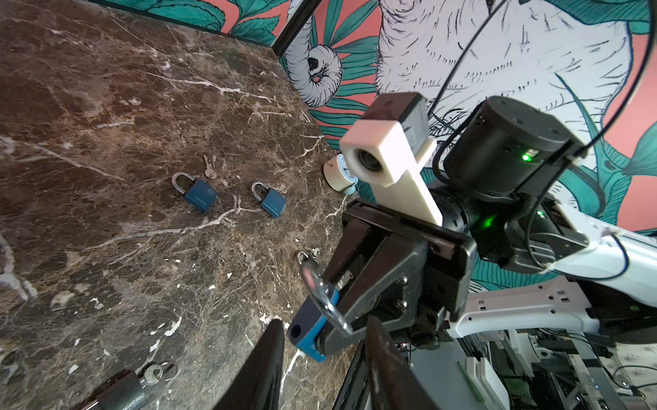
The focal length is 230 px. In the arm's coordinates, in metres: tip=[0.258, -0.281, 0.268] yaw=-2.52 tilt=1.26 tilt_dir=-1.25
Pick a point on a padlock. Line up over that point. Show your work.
Padlock: pixel (202, 195)
Spot straight below the gripper: (154, 371)
Error right in the image ≈ -0.021 m, after correcting for the viewing angle (in raw pixels, the point is right of the landing spot)
Error up in the image ≈ 0.198 m
Image right, in the arm's axes = (cos(yaw), sin(yaw)) = (cos(-2.52), sin(-2.52)) = (-0.813, -0.582)
Image up, in the arm's axes = (-sin(yaw), cos(yaw)) = (0.582, -0.813)
Move = error right · image right + error up · image up = -0.021 · (-0.813, -0.582) + 0.198 · (0.582, -0.813) = (0.132, -0.149) m
New position = tip + move = (0.258, -0.281) + (0.132, -0.149) = (0.390, -0.430) m
Length of the move = √(0.132² + (-0.149)²) = 0.199 m
Lined up before moving (within 0.02 m)? 0.199 ≥ 0.02, so no
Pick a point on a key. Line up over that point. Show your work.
Key: pixel (210, 174)
Spot straight below the gripper: (154, 371)
Error right in the image ≈ -0.017 m, after correcting for the viewing angle (in raw pixels, the point is right of the landing spot)
Error up in the image ≈ 0.249 m
Image right, in the arm's axes = (cos(yaw), sin(yaw)) = (cos(-2.52), sin(-2.52)) = (-0.813, -0.582)
Image up, in the arm's axes = (-sin(yaw), cos(yaw)) = (0.582, -0.813)
Move = error right · image right + error up · image up = -0.017 · (-0.813, -0.582) + 0.249 · (0.582, -0.813) = (0.159, -0.193) m
New position = tip + move = (0.258, -0.281) + (0.159, -0.193) = (0.417, -0.474) m
Length of the move = √(0.159² + (-0.193)²) = 0.250 m
Lined up before moving (within 0.02 m)? 0.250 ≥ 0.02, so no
